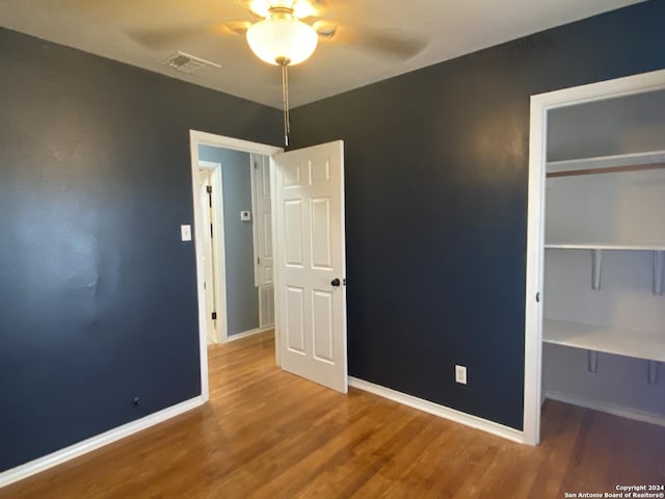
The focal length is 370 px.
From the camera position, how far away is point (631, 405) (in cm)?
252

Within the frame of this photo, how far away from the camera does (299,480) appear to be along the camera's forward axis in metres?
2.02

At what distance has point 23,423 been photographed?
2105 mm

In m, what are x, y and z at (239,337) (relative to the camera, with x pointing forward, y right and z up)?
(4.55, -1.15, -1.08)

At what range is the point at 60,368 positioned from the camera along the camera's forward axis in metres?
2.23

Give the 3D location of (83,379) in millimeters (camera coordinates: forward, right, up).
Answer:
(2314, -1561, -818)

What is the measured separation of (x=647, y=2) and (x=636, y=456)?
2.45 metres

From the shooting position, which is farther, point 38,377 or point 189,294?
point 189,294

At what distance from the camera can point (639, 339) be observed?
2299 mm

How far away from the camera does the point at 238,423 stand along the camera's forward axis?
2609mm

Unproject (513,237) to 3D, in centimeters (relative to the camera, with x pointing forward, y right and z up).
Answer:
(228, 112, 7)

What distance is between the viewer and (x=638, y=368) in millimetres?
2484

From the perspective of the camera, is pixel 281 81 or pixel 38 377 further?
pixel 281 81

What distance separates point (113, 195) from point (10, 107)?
672 millimetres

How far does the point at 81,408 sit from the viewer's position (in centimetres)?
231

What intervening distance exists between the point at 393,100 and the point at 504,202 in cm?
113

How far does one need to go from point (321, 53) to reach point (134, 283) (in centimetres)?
197

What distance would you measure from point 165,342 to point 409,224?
1994 millimetres

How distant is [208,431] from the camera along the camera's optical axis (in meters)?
2.51

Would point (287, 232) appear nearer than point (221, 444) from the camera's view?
No

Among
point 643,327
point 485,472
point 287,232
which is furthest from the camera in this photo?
point 287,232

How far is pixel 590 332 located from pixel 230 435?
251 cm

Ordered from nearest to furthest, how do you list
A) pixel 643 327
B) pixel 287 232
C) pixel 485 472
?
pixel 485 472 < pixel 643 327 < pixel 287 232
